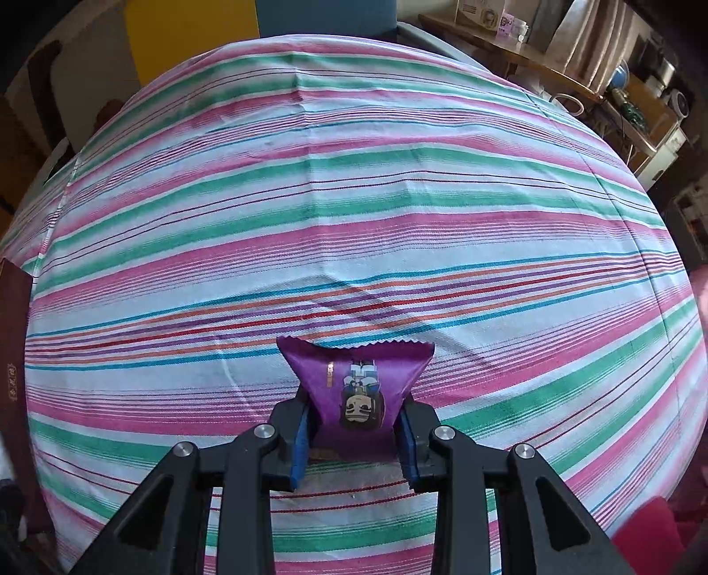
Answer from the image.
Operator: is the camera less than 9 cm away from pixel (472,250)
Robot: No
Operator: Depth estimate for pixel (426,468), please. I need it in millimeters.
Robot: 61 mm
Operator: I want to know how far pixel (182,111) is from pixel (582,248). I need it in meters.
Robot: 0.380 m
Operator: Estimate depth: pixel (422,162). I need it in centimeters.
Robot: 16.4 cm
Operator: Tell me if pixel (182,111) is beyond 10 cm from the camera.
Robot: Yes
